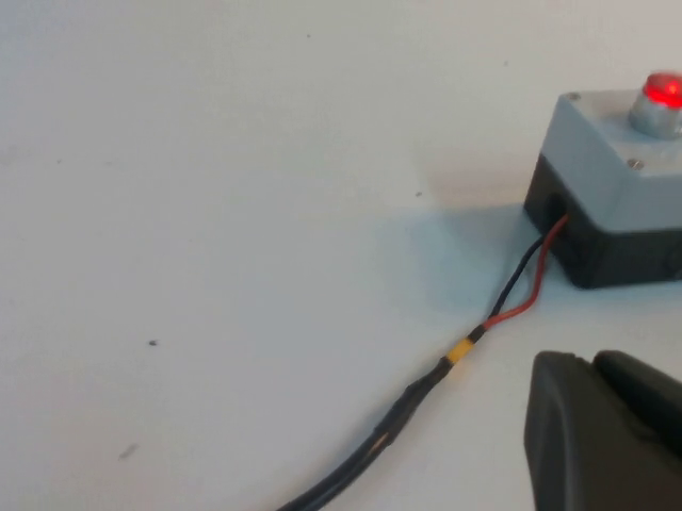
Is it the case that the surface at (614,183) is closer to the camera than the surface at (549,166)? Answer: Yes.
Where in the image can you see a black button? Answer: Not in view.
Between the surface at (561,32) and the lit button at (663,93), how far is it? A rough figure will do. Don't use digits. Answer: Thirty-two centimetres.
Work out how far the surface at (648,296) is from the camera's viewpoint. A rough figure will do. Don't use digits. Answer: Thirty-two centimetres.
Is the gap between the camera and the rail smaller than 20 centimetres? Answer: No rail in view.
